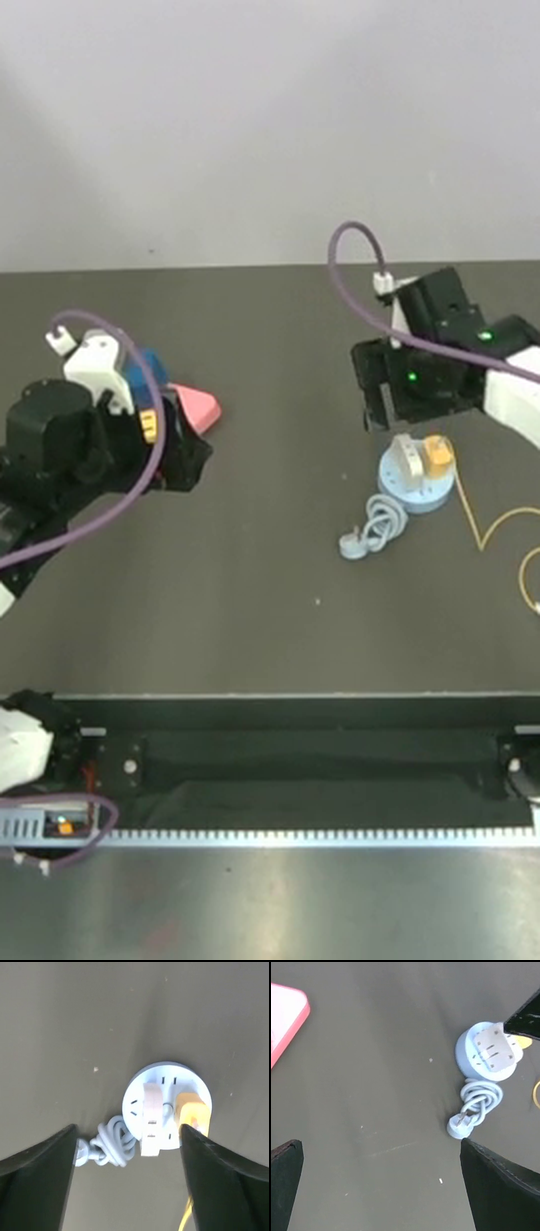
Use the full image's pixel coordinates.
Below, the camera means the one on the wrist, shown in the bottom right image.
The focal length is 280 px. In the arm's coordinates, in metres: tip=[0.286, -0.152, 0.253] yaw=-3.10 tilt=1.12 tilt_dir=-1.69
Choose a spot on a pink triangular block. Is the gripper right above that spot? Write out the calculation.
Pink triangular block: at (279, 1013)
Going straight down, the gripper lands at: (326, 1163)
Gap right in the picture ≈ -0.073 m
Gap up in the picture ≈ 0.179 m
Picture right, in the arm's axes = (cos(yaw), sin(yaw)) = (cos(-3.10), sin(-3.10)) = (-0.999, -0.042)
Picture up, in the arm's axes = (-sin(yaw), cos(yaw)) = (0.042, -0.999)
Move = gap right * picture right + gap up * picture up = -0.073 * (-0.999, -0.042) + 0.179 * (0.042, -0.999) = (0.080, -0.176) m
Target = tip + move = (0.286, -0.152) + (0.080, -0.176) = (0.366, -0.328) m
Distance to move = sqrt(0.080^2 + (-0.176)^2) = 0.193 m
Lined up (within 0.02 m)? 0.193 >= 0.02, so no
